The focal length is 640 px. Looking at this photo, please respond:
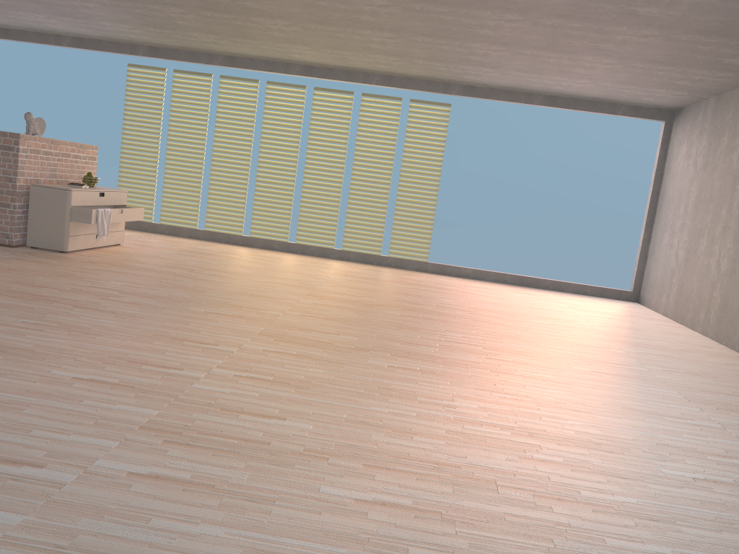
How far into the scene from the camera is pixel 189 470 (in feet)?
6.79

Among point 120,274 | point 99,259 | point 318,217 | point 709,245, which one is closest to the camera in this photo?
point 120,274

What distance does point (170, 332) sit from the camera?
12.3 ft

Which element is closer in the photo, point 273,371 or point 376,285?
point 273,371

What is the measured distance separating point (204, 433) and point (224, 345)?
128 centimetres

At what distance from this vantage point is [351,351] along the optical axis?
12.7 ft

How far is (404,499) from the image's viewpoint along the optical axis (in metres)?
2.07

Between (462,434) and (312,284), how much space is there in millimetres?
3666

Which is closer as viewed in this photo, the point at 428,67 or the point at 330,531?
the point at 330,531

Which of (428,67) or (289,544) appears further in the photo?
(428,67)

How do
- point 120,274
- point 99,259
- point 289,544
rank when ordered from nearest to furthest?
point 289,544
point 120,274
point 99,259

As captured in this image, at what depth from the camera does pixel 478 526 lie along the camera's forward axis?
1.97 meters

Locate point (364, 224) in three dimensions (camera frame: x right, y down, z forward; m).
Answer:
(-0.06, -0.70, 8.58)

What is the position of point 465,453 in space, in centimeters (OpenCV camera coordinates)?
(38, 70, 253)

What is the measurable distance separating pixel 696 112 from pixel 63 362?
23.5 feet

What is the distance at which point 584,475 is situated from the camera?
8.12ft

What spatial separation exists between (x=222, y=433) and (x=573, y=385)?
2.23 meters

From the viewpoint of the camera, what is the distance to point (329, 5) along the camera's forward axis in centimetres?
543

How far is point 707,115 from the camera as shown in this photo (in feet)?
23.1

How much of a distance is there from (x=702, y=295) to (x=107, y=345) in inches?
225

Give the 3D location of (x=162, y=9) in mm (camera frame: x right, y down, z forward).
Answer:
(-2062, -2665, 6362)

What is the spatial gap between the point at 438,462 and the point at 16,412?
1.56 meters

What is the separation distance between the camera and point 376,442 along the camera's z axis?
2515mm
